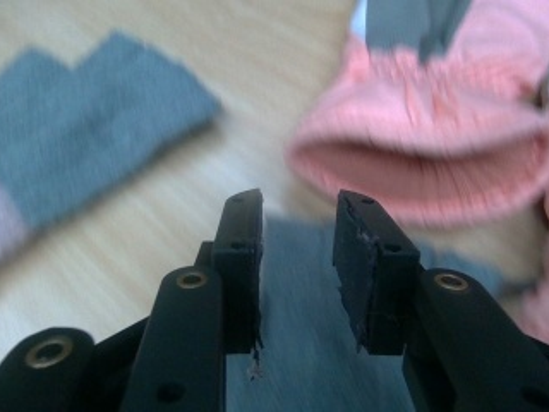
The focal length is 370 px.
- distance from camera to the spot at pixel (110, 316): 0.15 m
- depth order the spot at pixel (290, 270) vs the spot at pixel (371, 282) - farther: the spot at pixel (290, 270)
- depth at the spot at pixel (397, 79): 0.15 m
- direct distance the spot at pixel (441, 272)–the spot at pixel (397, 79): 0.11 m
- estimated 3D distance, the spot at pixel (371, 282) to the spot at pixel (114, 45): 0.20 m
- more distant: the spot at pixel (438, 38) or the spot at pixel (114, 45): the spot at pixel (114, 45)
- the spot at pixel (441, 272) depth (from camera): 0.07 m
